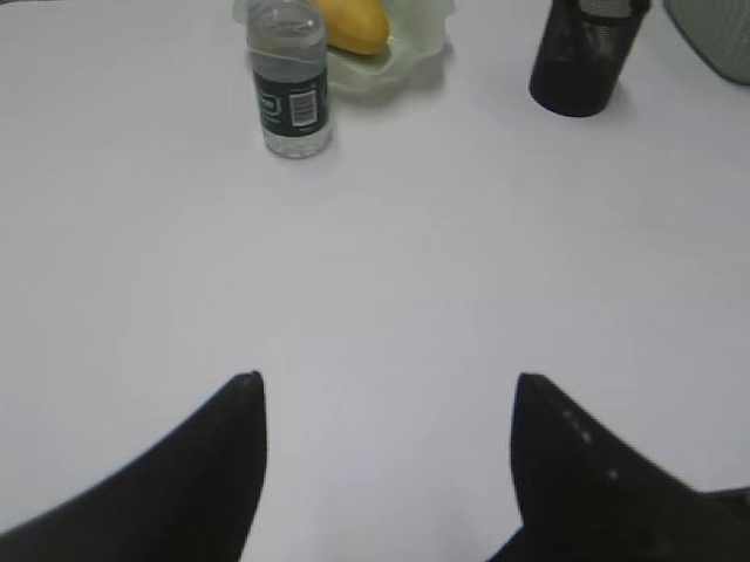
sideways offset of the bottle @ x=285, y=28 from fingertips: left by 6.6 cm
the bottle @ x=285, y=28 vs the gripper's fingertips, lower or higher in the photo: higher
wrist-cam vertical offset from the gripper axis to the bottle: up by 7.9 cm
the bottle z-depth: 39.4 cm
